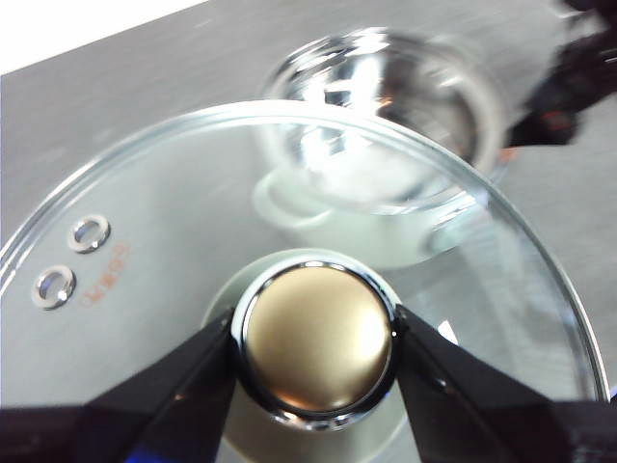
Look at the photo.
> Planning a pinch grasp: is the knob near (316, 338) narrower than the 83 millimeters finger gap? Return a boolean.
True
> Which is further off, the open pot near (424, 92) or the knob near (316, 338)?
The open pot.
